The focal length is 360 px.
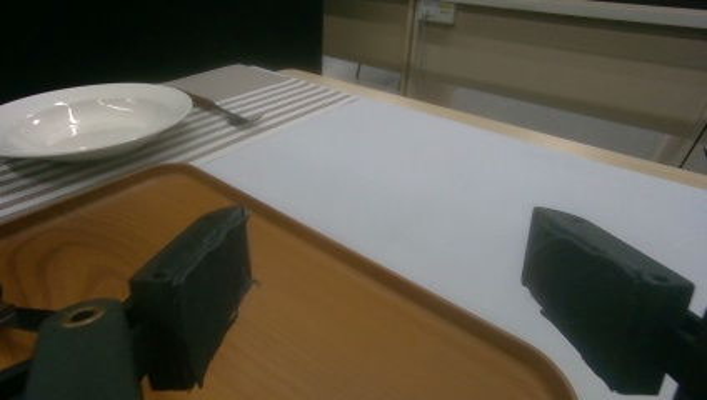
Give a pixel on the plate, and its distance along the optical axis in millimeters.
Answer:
(92, 117), 447 millimeters

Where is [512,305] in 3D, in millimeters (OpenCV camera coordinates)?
(109, 72, 245)

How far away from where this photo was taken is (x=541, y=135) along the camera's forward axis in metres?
0.527

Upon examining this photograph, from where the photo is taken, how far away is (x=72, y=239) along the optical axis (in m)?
0.277

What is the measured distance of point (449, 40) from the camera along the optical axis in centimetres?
139.6

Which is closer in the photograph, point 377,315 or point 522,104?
point 377,315

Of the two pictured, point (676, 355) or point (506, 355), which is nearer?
point (676, 355)

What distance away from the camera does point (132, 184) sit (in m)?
0.336

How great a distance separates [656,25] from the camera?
112.0cm

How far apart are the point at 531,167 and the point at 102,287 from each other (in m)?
0.416

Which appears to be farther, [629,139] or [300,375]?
[629,139]

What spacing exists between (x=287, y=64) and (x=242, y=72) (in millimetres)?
319

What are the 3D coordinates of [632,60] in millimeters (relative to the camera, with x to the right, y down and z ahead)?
(917, -455, 1178)

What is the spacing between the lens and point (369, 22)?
4.947ft

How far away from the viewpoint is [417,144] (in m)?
0.445

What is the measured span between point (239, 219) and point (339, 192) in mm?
266

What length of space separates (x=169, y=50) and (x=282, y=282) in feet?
2.040

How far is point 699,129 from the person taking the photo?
1187mm
